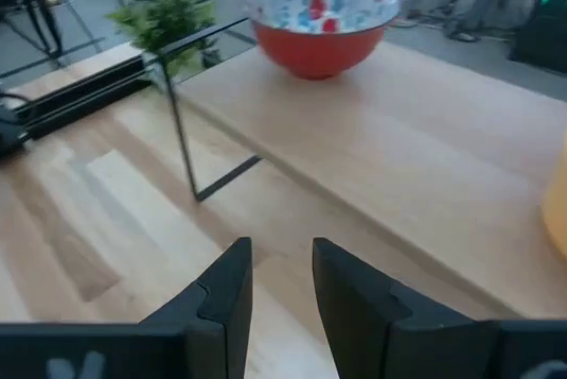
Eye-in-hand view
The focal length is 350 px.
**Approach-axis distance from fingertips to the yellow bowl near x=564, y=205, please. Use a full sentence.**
Depth-wise, along the approach, the yellow bowl lies in front of the fingers by 5.4 cm.

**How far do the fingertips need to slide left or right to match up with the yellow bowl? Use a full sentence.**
To line the gripper up with the yellow bowl, it needs to move 13.9 cm right.

